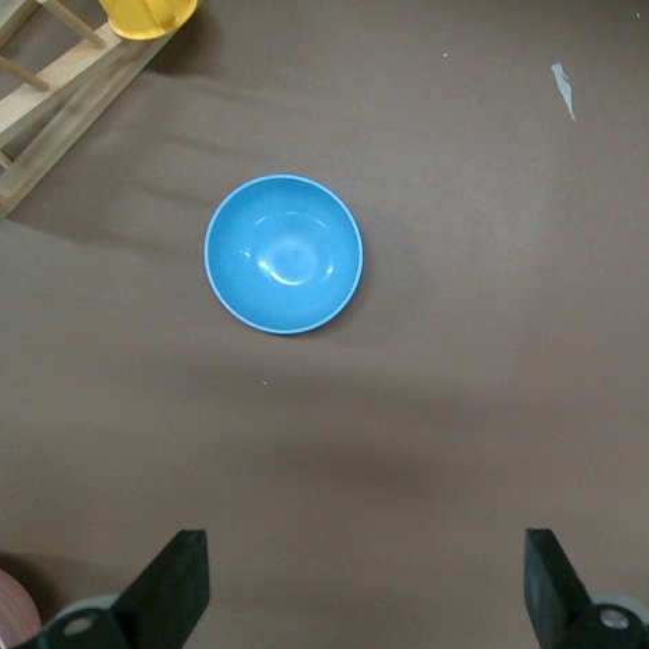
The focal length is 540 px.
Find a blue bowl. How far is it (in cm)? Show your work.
Location: (284, 248)
Endpoints: (283, 175), (283, 332)
Apparent size = 332 - 175 = 157 px
Physical size ≈ 13.6 cm
Depth = focal length * physical size / apparent size = 540 * 13.6 / 157 = 46.8 cm
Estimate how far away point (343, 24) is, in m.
0.487
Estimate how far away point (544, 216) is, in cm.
51.2
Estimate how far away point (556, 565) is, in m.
0.126
